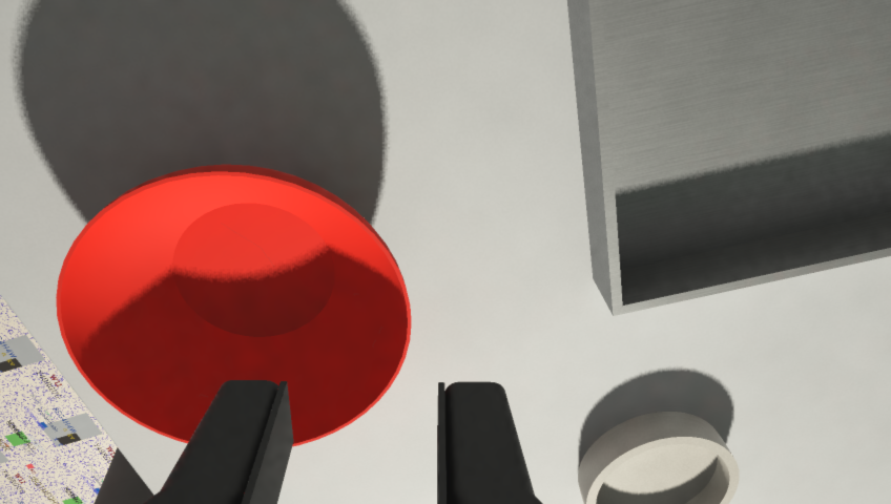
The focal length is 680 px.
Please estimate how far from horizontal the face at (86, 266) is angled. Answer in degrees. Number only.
63
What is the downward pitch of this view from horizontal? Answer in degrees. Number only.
59
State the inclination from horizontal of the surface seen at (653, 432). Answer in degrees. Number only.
89
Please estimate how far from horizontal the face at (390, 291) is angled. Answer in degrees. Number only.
57
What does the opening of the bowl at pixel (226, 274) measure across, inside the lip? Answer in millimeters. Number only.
89
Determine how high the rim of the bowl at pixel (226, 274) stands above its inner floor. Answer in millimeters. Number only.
28
